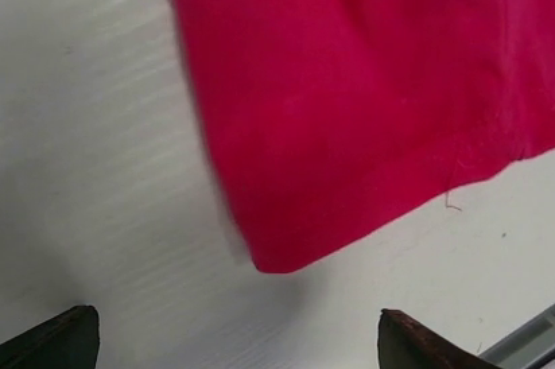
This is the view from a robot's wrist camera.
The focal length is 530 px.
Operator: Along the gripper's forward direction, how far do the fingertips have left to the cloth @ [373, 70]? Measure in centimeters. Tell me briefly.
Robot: About 5.3 cm, forward only.
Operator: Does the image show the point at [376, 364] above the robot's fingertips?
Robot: No.
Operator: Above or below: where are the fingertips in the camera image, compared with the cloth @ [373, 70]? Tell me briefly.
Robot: The fingertips appear below the cloth @ [373, 70] in the camera image.
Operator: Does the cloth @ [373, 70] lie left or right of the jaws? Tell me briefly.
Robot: The answer is right.
